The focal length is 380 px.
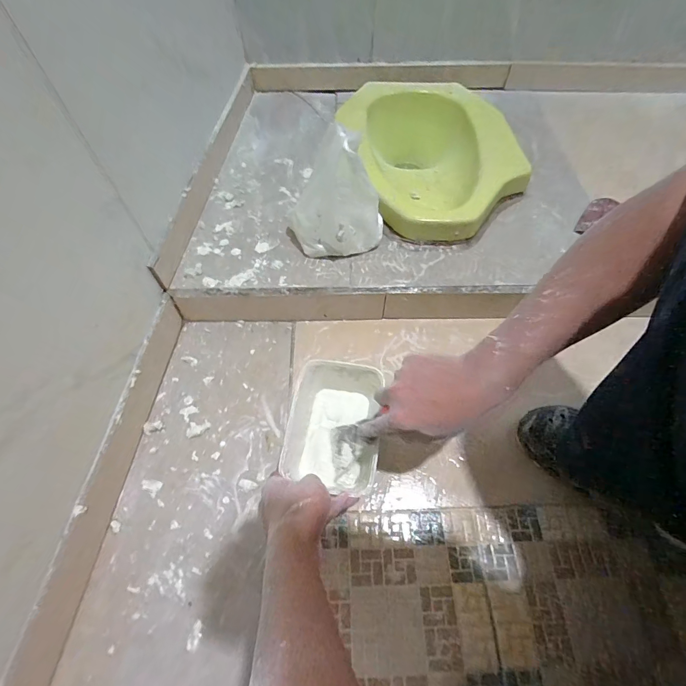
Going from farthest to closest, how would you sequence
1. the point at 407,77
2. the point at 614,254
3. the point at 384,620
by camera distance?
the point at 407,77
the point at 384,620
the point at 614,254

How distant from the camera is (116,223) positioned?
0.485 meters

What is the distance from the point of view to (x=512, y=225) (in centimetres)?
67.6

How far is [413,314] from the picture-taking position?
64.3 centimetres

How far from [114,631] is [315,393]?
1.208 ft

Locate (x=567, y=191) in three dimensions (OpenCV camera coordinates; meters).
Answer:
(0.442, -0.298, 0.737)

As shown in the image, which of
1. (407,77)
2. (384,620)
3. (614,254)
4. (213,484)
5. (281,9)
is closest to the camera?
(614,254)

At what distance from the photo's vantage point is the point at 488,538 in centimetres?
48.8

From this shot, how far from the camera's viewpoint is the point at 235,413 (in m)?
0.567

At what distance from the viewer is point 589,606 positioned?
0.452 m

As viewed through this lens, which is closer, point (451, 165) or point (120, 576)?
point (120, 576)

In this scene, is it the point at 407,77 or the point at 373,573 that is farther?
the point at 407,77

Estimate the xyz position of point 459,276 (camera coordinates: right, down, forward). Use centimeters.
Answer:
(18.9, -10.8, 60.8)

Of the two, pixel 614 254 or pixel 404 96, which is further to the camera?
pixel 404 96

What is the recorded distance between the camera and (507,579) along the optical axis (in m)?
0.464

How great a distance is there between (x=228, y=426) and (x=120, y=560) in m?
0.204

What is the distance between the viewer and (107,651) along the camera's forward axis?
42.7 cm

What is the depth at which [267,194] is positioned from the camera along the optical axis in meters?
0.716

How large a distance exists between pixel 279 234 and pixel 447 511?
1.673 ft

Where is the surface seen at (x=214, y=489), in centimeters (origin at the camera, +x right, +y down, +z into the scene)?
(-17.6, 20.0, 51.5)

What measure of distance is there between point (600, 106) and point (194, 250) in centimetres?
109.4

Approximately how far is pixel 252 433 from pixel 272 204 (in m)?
0.421

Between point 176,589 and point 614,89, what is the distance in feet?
4.604
